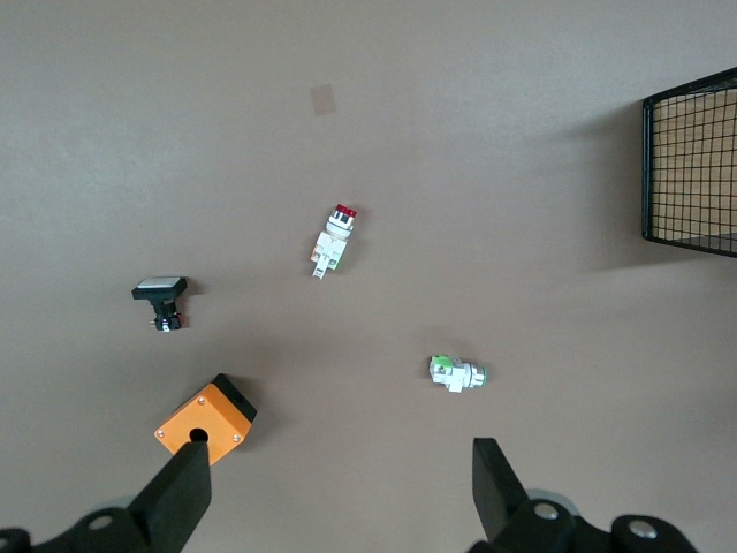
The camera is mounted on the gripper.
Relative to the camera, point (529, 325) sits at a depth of 53.7 cm.
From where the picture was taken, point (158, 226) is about 51.4 cm away.
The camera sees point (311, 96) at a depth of 48.2 cm.
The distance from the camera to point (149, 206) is 50.9 cm.
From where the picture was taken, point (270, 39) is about 47.0 cm away.
